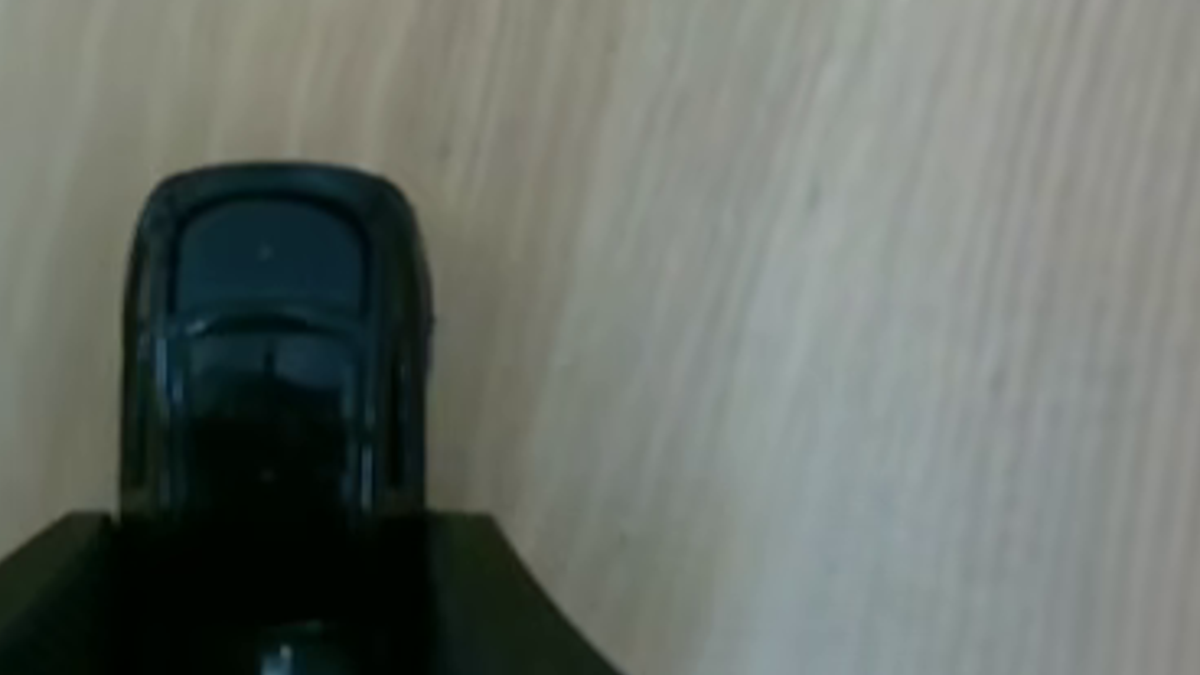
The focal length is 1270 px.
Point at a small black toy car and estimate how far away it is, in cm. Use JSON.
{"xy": [275, 324], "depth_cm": 10.8}
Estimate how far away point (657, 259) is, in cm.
13.5
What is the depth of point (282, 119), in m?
0.134
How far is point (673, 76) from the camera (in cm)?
13.7
